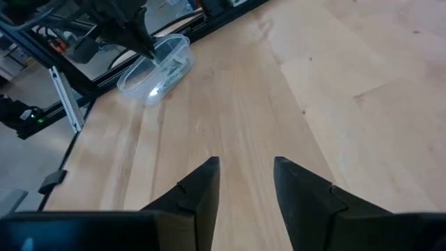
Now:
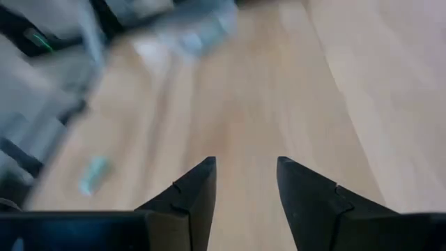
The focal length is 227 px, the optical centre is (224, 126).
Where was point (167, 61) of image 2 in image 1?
[136, 112]
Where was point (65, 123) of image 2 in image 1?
[45, 194]
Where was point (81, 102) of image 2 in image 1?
[61, 171]
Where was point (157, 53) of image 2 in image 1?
[129, 105]
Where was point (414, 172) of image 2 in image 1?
[392, 189]
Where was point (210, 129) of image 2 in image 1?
[171, 177]
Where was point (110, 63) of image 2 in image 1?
[89, 125]
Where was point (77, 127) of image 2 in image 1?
[56, 198]
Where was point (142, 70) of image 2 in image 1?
[115, 126]
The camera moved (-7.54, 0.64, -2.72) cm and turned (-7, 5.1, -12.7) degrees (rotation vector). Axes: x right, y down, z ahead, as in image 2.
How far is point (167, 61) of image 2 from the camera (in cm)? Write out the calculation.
In image 1: (136, 112)
Lens distortion: small
Corrected for the turn = (136, 112) rotated by (7, -5.1, 12.7) degrees = (119, 60)
Shift in x = 119 − 167 = -48 px
Pixels from centre = 119 − 224 = -105 px
Depth = (focal length × move right − pixels from centre × move ahead) ÷ shift = (227 × (-7.54) − (-105) × (-2.72)) ÷ (-48) = (-1711.58 − 285.6) ÷ (-48) = -1997.18 ÷ (-48) = 41.6 cm
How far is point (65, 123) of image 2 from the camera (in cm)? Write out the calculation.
In image 1: (45, 194)
Lens distortion: small
Corrected for the turn = (45, 194) rotated by (7, -5.1, 12.7) degrees = (5, 124)
Shift in x = 5 − 65 = -60 px
Pixels from centre = 5 − 224 = -219 px
Depth = (focal length × move right − pixels from centre × move ahead) ÷ shift = (227 × (-7.54) − (-219) × (-2.72)) ÷ (-60) = (-1711.58 − 595.68) ÷ (-60) = -2307.26 ÷ (-60) = 38.5 cm
